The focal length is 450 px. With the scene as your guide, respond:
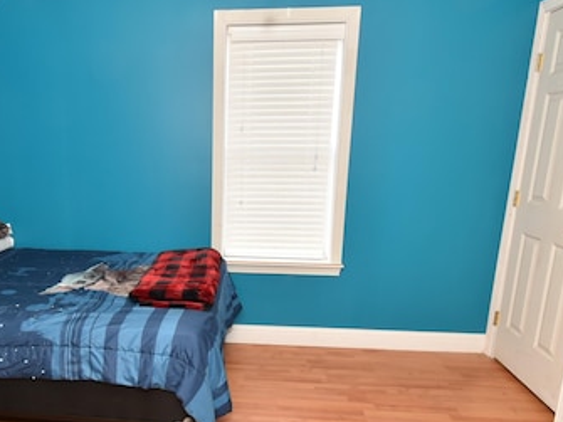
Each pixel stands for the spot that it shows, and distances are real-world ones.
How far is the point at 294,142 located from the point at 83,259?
164cm

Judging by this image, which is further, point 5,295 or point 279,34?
point 279,34

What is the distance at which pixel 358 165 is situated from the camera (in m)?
3.20

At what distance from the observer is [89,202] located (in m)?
3.15

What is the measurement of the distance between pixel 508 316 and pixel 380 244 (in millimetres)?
929

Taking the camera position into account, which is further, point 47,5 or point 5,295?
point 47,5

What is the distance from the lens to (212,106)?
3.11 metres

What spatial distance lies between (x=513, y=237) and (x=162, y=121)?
2.43m

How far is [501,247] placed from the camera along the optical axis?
3288 mm

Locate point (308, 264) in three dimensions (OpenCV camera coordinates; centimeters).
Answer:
(16, 39, 319)

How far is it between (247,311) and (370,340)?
90 centimetres

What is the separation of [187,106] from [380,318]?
6.57ft

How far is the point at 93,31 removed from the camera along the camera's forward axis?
3.03 m

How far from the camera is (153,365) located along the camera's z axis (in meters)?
1.85

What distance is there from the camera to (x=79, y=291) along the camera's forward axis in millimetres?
2286

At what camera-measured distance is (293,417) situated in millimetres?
2390

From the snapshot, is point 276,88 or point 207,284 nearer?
point 207,284

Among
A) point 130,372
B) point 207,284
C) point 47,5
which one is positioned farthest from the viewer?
point 47,5

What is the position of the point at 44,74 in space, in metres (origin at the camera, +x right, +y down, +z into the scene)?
(-1.65, -0.94, 3.04)

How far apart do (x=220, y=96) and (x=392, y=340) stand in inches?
81.7

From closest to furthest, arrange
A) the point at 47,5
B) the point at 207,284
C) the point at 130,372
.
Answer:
the point at 130,372 → the point at 207,284 → the point at 47,5

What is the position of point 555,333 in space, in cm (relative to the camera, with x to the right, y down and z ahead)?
(147, 69, 271)

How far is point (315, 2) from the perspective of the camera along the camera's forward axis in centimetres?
306
